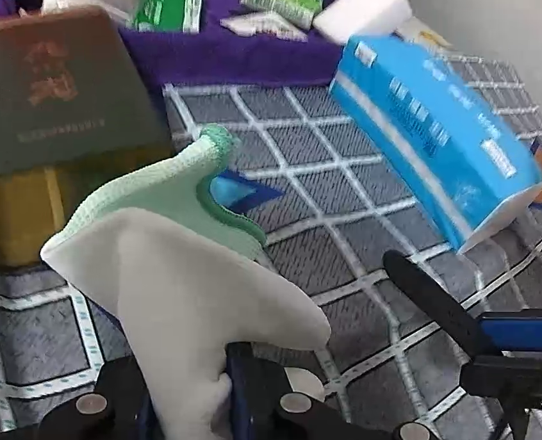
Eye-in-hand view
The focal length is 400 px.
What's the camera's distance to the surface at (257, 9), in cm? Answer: 35.4 cm
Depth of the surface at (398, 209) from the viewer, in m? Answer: 0.239 m
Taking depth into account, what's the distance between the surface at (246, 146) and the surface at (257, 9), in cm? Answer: 21.0 cm
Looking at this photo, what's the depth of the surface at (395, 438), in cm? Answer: 7.1 cm
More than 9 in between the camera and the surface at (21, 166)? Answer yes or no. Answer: no
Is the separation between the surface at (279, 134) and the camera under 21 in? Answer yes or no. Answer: yes
